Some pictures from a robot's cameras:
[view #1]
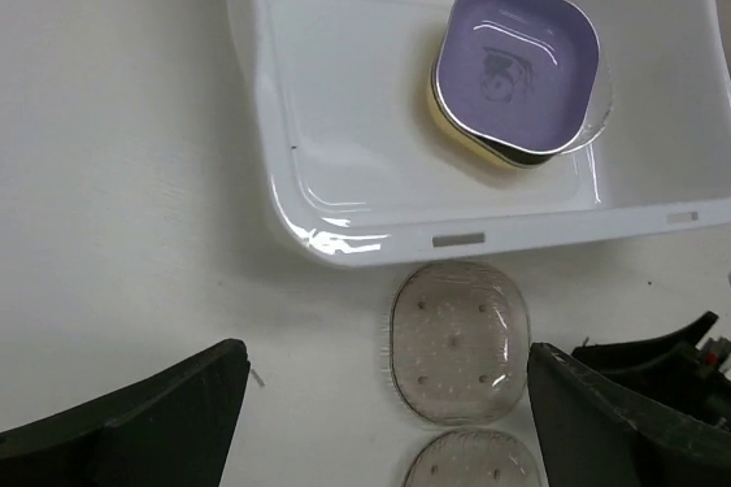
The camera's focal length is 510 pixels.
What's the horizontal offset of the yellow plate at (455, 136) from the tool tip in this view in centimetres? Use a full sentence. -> The off-center distance of the yellow plate at (455, 136) from the gripper centerline is 4.9cm right.
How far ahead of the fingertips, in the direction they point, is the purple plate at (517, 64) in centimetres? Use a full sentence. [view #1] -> For the fingertips to be even with the purple plate at (517, 64), the arm must advance 38.2cm.
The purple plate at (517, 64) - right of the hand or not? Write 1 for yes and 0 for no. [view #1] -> 1
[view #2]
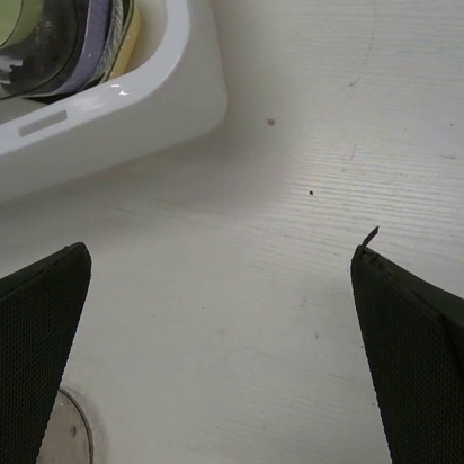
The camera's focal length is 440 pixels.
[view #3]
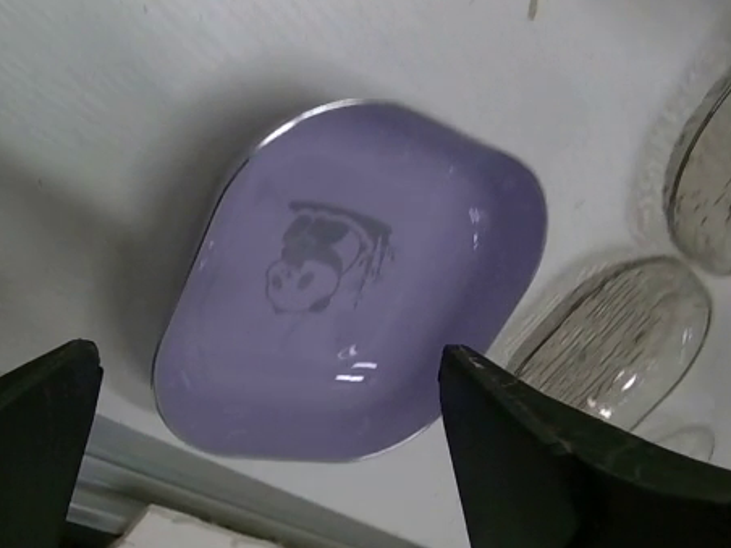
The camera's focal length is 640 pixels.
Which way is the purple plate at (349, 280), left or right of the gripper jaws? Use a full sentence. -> Relative to my fingers, the purple plate at (349, 280) is on my right.
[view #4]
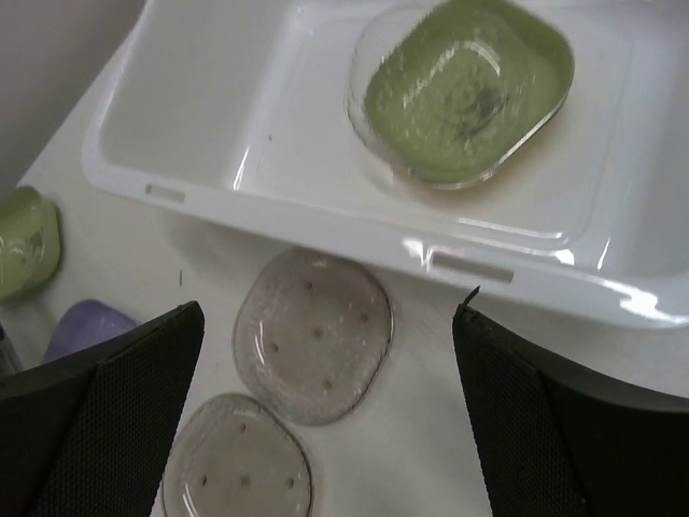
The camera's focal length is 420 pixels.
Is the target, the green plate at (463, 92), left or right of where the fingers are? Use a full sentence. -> To grasp the green plate at (463, 92), the jaws have to slide right.
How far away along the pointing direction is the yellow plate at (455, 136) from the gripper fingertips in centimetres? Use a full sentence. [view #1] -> Measured along the approach axis, the fingertips are short of the yellow plate at (455, 136) by 31.7cm.
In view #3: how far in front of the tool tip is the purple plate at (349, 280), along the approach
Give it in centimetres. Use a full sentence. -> The fingertips would draw level with the purple plate at (349, 280) after a forward move of 8.9cm.
